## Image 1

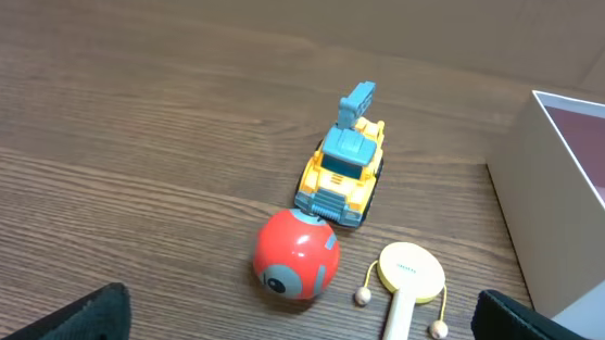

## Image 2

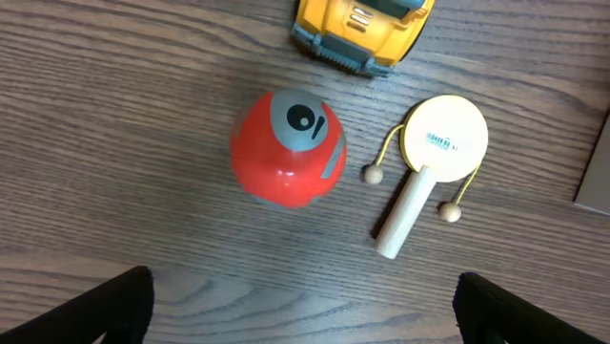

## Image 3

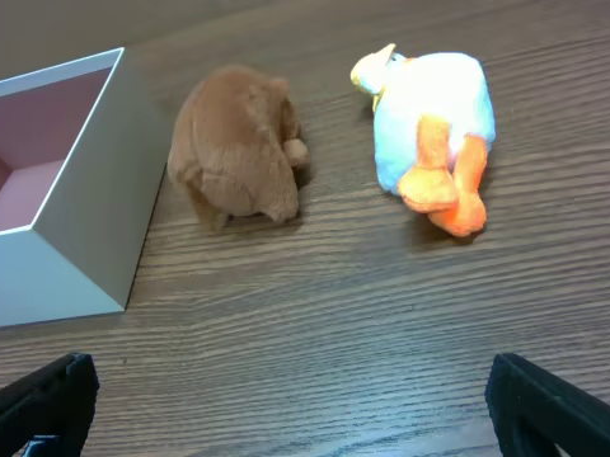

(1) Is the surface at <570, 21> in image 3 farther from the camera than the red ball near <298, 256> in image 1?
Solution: Yes.
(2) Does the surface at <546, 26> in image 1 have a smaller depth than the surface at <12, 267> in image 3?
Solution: No.
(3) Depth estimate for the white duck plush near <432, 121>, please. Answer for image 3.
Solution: ~22cm.
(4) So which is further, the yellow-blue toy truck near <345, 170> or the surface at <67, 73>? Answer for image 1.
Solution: The surface at <67, 73>.
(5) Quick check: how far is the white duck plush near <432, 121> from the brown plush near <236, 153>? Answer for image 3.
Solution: ~12cm.
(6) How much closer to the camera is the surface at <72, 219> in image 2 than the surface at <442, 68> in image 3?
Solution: 4cm.
